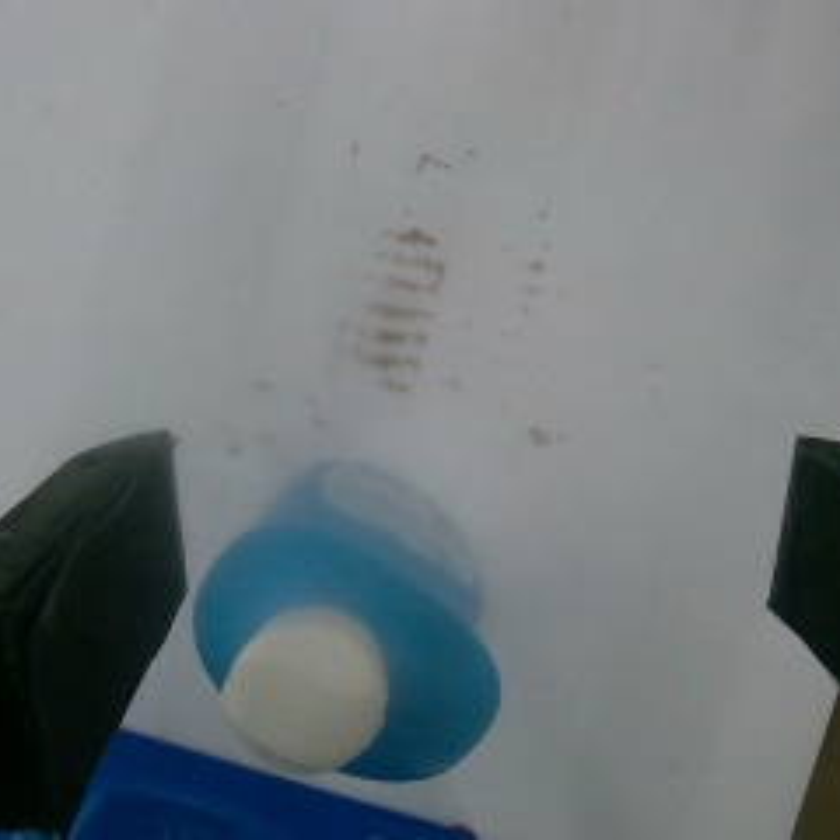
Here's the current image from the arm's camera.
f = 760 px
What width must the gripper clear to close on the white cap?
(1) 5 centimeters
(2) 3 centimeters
2
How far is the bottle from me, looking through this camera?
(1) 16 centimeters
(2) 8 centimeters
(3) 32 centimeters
1
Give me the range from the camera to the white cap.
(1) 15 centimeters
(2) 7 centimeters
1
